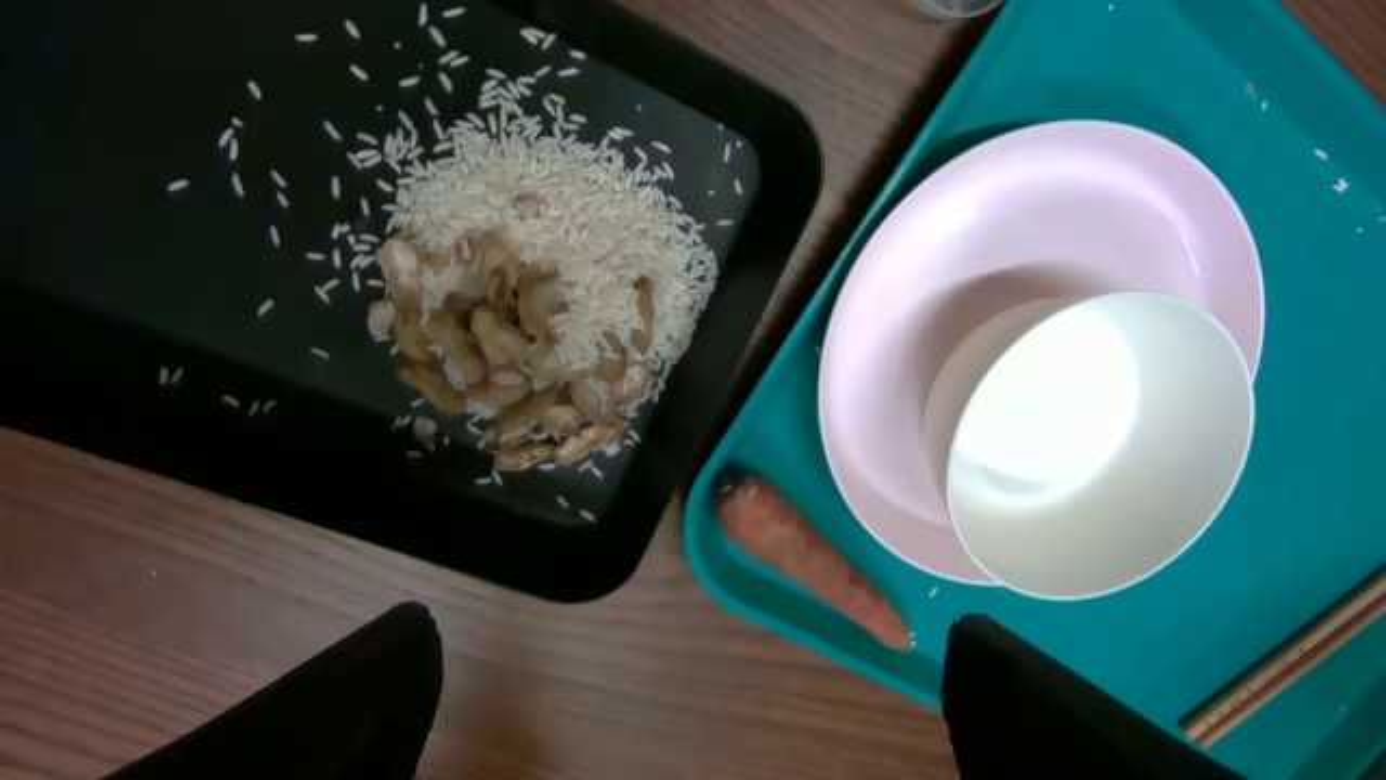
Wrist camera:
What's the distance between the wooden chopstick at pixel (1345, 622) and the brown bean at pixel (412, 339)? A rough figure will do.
47 centimetres
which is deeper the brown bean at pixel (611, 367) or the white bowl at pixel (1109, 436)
the white bowl
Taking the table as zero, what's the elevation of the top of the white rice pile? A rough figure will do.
2 centimetres
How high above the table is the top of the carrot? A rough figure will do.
3 centimetres
